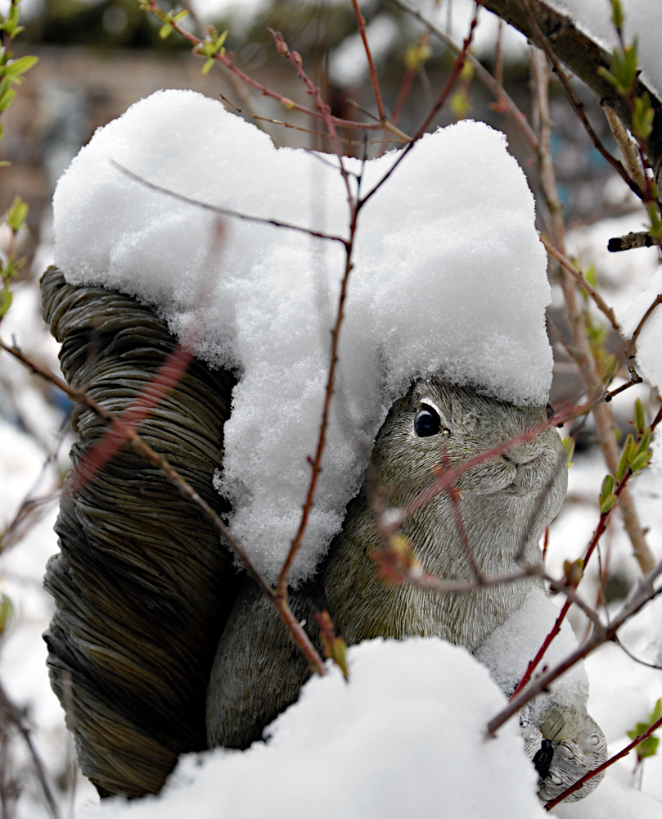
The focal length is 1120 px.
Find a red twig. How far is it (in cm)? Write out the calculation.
Position in the image: (321, 427)
Edges: (285, 595), (354, 208)
Size in the image = sqrt((354 - 285)^2 + (595 - 208)^2) = 393 px
True size ≈ 14.2 cm
Distance from the camera = focal length * true size / size in the image = 1120 * 14.2 / 393 = 40.5 cm
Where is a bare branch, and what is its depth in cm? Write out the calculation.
Position in the image: (227, 210)
Edges: (112, 163), (346, 245)
Size in the image = sqrt((346 - 112)^2 + (245 - 163)^2) = 248 px
True size ≈ 9.6 cm
Distance from the camera = focal length * true size / size in the image = 1120 * 9.6 / 248 = 43.4 cm
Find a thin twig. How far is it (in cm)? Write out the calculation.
Position in the image: (578, 315)
Edges: (521, 0), (644, 569)
Size in the image = sqrt((644 - 521)^2 + (569 - 0)^2) = 582 px
True size ≈ 37.6 cm
Distance from the camera = focal length * true size / size in the image = 1120 * 37.6 / 582 = 72.4 cm
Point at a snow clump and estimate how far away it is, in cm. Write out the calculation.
Position in the image: (290, 287)
Edges: (57, 189), (548, 377)
Size in the image = sqrt((548 - 57)^2 + (377 - 189)^2) = 526 px
True size ≈ 24.1 cm
Distance from the camera = focal length * true size / size in the image = 1120 * 24.1 / 526 = 51.3 cm
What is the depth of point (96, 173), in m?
0.543
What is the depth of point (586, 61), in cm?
44.4
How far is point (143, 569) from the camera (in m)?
0.511
